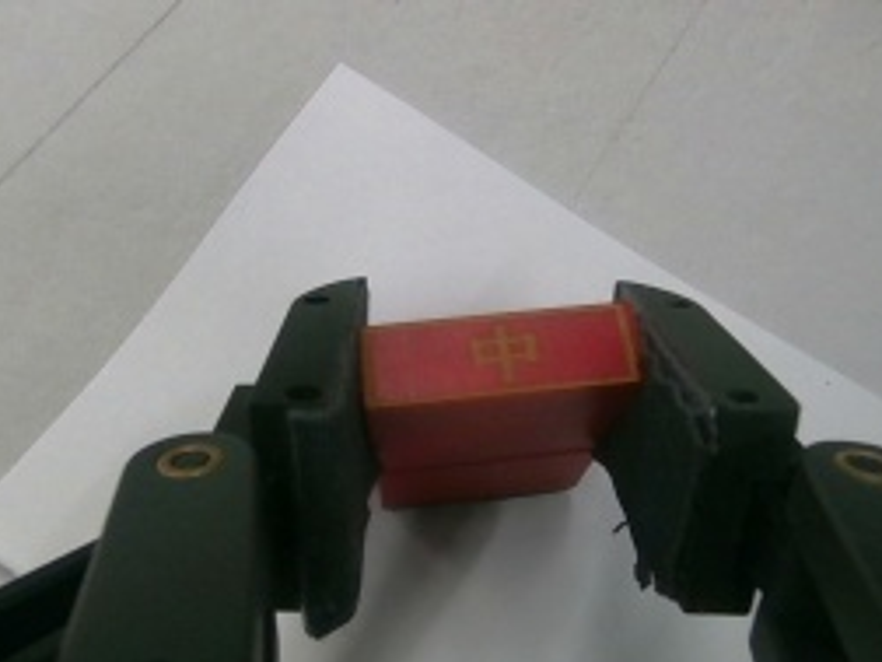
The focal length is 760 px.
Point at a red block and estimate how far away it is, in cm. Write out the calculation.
Pixel: (502, 390)
Opposite edges: (370, 418), (635, 391)
Size in pixels = √((635 - 370)² + (418 - 391)²) = 266 px
Real size ≈ 3.4 cm
Distance from the camera = focal length × real size / size in pixels = 760 × 3.4 / 266 = 9.7 cm
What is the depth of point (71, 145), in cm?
14.4
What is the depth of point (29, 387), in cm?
12.7
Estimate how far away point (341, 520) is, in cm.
8.5
